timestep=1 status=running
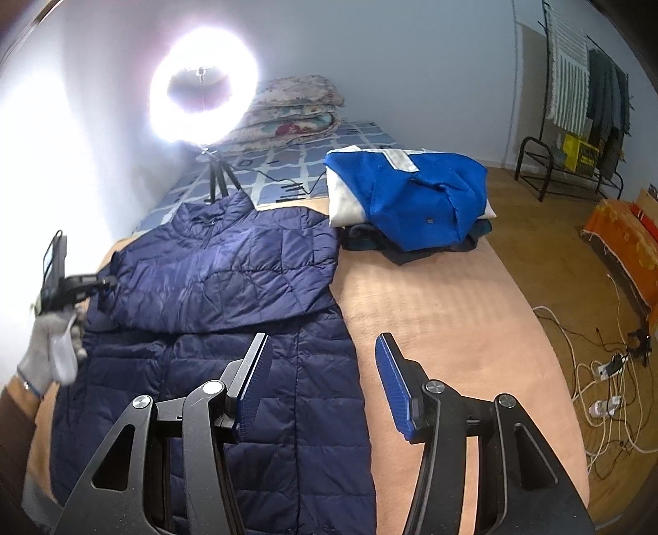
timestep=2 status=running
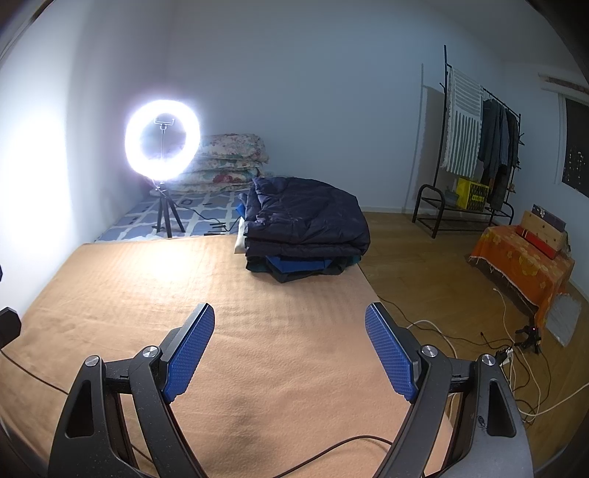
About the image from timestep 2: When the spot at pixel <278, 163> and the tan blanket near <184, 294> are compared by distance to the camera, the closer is the tan blanket near <184, 294>.
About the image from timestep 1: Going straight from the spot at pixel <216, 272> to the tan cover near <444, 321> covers 37.3 centimeters.
